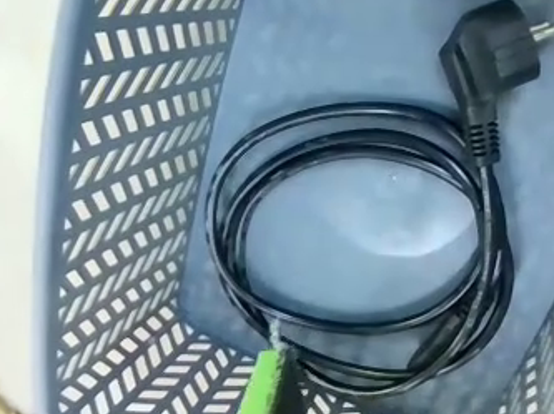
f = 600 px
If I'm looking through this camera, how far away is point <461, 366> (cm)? 30.0 centimetres
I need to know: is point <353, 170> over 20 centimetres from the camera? Yep
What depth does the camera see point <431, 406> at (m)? 0.330 metres
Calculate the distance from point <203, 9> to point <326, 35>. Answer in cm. 6.1 centimetres
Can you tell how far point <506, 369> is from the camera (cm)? 30.6 centimetres
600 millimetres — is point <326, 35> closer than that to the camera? Yep
